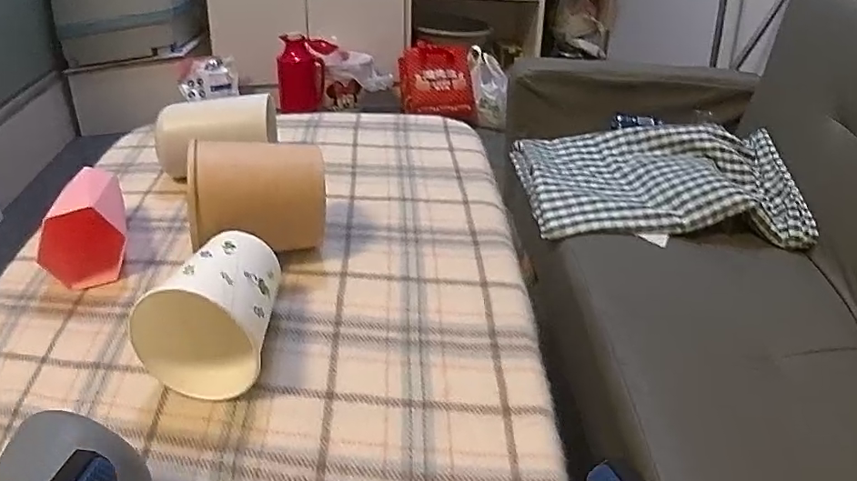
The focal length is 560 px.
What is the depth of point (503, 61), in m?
2.01
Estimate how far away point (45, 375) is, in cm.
31.3
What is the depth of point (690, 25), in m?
1.29
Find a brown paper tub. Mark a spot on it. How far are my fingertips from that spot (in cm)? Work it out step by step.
Where the fingertips would meet: at (358, 449), depth ≈ 12.9 cm
Brown paper tub: at (265, 192), depth ≈ 35.2 cm
Forward = object depth - fingertip depth = 35.2 - 12.9 = 22.3 cm
Right of the fingertips ≈ -5.8 cm
Down from the fingertips ≈ -10.3 cm
Straight-line distance = √(forward² + right² + down²) = √(22.3² + (-5.8)² + (-10.3)²) = 25.2 cm
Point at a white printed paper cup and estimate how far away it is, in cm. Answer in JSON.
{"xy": [199, 327], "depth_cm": 27.8}
